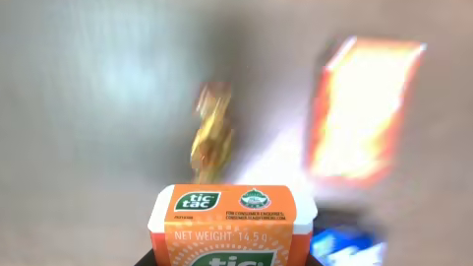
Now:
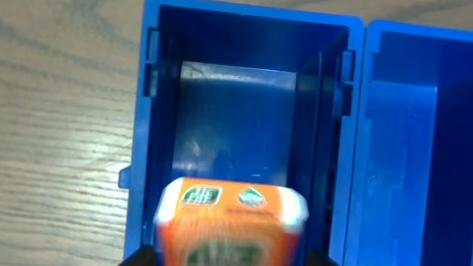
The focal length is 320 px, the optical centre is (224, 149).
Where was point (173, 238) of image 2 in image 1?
moved
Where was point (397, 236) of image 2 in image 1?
out of view
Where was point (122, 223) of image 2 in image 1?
out of view
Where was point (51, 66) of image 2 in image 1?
out of view
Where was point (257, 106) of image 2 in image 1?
out of view
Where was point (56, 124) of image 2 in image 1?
out of view
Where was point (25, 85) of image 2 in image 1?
out of view
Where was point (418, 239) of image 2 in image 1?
out of view
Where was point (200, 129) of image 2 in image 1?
out of view
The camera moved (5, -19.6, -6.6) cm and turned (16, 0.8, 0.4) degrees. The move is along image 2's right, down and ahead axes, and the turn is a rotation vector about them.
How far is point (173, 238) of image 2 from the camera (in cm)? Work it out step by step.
In image 1: it moved, so can't triangulate
Depth ≈ 7.5 cm
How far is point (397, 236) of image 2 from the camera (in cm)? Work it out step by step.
In image 1: out of view, so can't triangulate
Depth ≈ 22.8 cm
